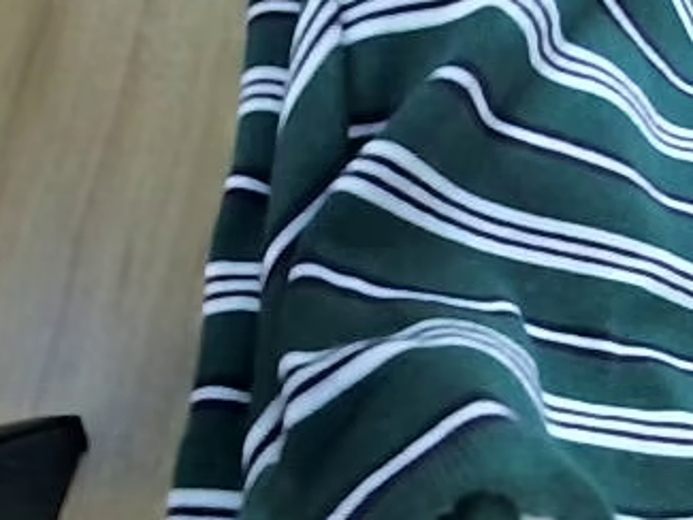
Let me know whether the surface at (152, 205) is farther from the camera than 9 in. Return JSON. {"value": false}
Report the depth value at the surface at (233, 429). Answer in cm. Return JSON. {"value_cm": 11}
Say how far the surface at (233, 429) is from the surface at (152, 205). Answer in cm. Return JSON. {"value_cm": 5}
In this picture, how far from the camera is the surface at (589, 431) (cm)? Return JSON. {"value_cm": 14}
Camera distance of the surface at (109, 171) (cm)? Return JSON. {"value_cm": 13}
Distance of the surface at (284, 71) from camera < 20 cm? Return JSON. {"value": true}
